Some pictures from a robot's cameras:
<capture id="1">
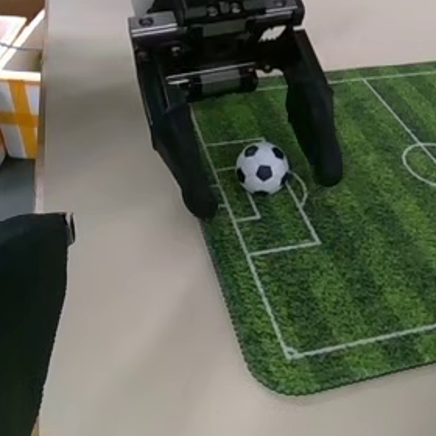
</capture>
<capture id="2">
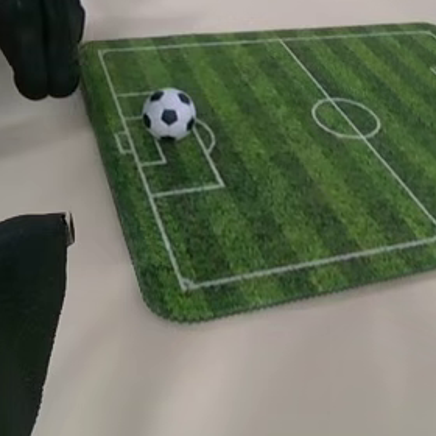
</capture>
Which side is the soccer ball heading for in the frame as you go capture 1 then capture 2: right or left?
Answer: left
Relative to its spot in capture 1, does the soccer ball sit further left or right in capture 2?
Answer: left
